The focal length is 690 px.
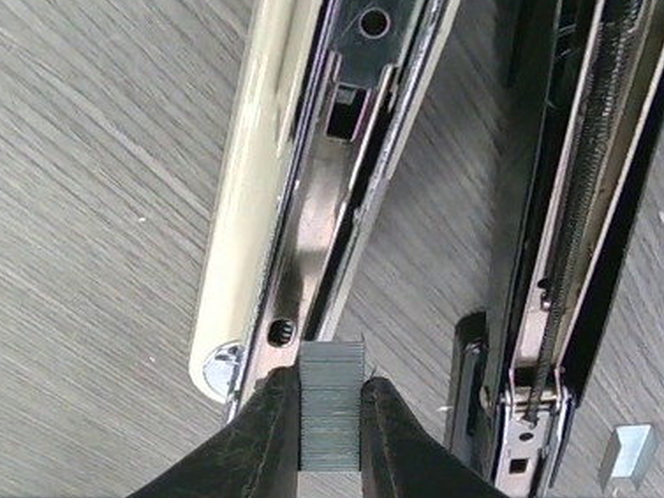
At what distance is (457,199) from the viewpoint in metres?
0.159

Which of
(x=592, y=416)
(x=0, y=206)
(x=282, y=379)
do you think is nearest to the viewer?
(x=282, y=379)

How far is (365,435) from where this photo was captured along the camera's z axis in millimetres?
105

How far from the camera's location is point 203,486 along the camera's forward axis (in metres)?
0.081

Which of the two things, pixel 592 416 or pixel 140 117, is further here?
pixel 592 416

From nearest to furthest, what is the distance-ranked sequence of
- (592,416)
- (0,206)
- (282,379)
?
(282,379) → (0,206) → (592,416)

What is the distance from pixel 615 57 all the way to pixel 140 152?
3.73 inches

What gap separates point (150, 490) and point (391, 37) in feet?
0.234

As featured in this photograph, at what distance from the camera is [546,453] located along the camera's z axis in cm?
18.8

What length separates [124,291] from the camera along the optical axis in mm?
179

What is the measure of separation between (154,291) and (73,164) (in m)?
0.041

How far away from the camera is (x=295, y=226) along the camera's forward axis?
129 mm

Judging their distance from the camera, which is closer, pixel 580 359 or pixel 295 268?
pixel 295 268

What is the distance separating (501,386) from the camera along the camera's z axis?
0.170 metres

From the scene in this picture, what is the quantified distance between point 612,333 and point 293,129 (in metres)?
0.124

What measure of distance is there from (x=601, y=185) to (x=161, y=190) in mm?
93

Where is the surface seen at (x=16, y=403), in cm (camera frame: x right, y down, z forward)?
(-9.9, 4.9, 21.4)

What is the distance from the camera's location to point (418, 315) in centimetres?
18.7

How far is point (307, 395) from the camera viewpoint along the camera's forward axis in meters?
0.134

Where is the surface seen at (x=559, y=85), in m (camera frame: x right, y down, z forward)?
(0.037, -0.027, 0.114)

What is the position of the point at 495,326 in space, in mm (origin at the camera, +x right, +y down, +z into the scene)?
(41, 19, 170)

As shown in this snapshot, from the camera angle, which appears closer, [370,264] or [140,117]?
[140,117]

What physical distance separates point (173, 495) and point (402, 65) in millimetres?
70
